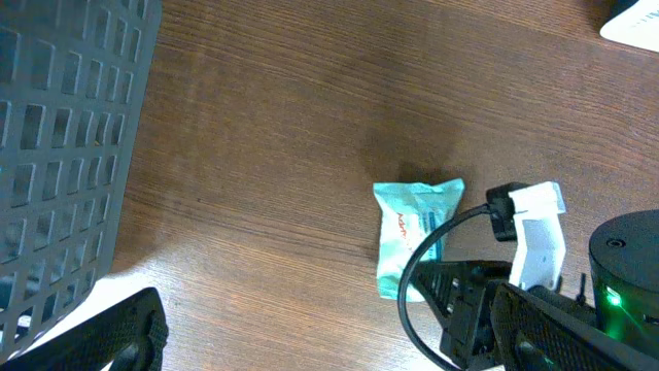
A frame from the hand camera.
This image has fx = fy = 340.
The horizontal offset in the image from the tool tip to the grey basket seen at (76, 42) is 6.7 inches left.
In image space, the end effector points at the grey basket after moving up.
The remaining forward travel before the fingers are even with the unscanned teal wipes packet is 7.9 inches.
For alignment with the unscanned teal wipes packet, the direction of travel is right.
